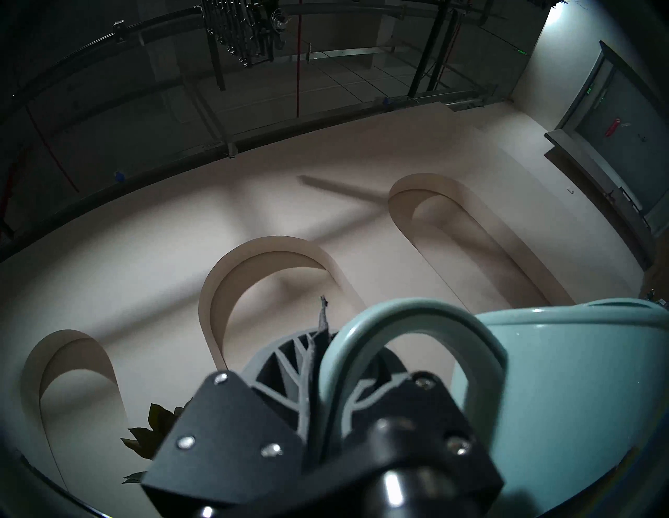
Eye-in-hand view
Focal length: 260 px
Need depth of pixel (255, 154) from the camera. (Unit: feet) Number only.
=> 6.3
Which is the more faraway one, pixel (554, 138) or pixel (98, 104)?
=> pixel (554, 138)
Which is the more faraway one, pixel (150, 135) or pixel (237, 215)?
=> pixel (150, 135)
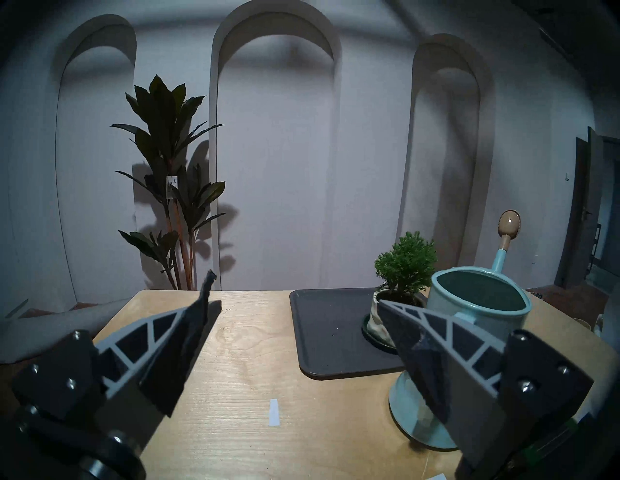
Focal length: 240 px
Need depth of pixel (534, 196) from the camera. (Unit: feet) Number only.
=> 5.9
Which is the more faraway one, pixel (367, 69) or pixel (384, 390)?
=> pixel (367, 69)
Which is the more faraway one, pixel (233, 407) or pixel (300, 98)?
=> pixel (300, 98)
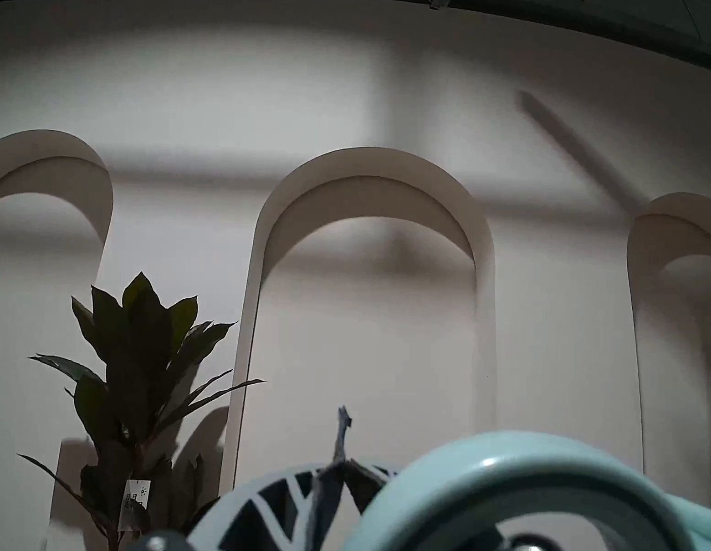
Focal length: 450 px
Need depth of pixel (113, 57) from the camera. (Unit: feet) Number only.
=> 5.7
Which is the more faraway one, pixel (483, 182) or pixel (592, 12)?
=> pixel (592, 12)
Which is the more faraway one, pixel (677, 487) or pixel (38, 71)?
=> pixel (38, 71)
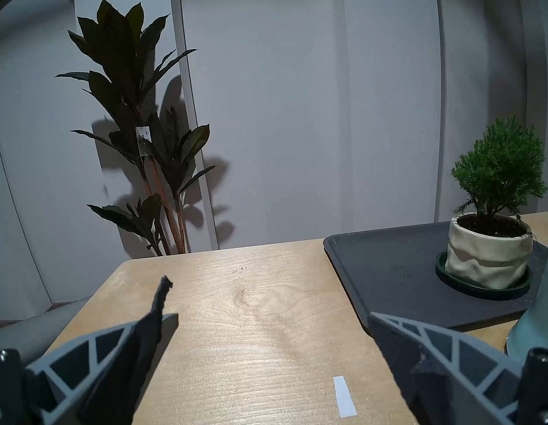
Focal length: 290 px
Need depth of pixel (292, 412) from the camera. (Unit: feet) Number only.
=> 0.7
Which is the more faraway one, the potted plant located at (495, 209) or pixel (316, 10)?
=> pixel (316, 10)
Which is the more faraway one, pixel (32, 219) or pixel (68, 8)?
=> pixel (32, 219)
